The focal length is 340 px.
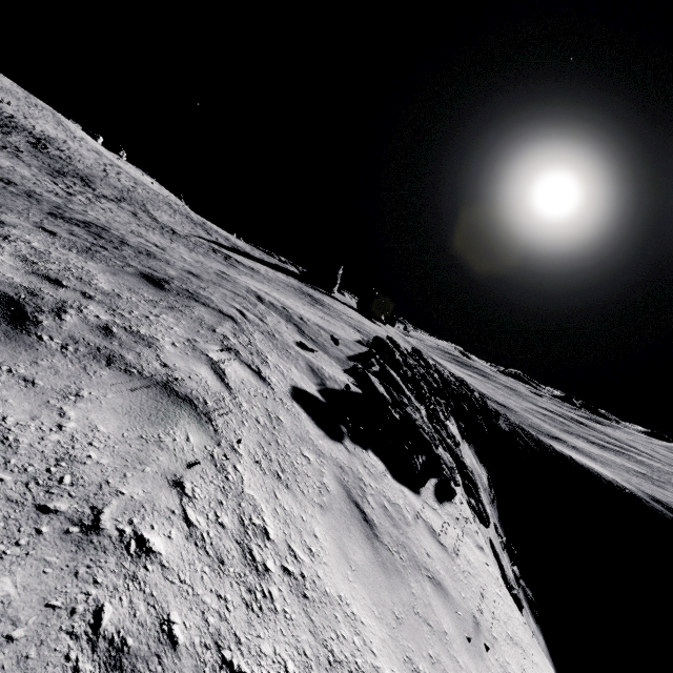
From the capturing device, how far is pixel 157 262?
9766mm

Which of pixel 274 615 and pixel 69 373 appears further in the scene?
pixel 69 373

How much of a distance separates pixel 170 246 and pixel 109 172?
32984mm

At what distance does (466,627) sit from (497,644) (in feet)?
2.38

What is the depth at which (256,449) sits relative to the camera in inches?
137

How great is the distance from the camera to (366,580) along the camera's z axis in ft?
11.1

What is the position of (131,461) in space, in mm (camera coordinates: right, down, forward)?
(-1257, 766, 2068)

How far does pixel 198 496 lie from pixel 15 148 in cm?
3878

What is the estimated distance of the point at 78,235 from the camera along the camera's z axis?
815 cm

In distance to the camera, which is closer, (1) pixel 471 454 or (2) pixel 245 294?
(2) pixel 245 294

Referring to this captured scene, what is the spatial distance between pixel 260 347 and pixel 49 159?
1489 inches

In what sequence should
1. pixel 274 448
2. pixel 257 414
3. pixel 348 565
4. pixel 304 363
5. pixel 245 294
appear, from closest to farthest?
1. pixel 348 565
2. pixel 274 448
3. pixel 257 414
4. pixel 304 363
5. pixel 245 294

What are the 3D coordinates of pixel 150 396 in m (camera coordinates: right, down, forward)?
(-1.55, 0.51, 2.82)

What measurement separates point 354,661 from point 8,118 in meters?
54.1

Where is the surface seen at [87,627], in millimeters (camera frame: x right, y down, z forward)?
(-916, 1071, 1239)

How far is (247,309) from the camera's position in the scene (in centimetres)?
912

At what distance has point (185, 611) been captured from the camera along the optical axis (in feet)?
5.23

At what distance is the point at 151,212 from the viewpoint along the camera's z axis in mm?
34812

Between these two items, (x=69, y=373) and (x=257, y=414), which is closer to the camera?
(x=69, y=373)

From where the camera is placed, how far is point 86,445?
2014 mm

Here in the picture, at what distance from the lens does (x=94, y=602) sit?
1312mm

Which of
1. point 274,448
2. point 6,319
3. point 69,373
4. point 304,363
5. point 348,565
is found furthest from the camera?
point 304,363

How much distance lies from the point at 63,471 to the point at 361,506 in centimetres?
350
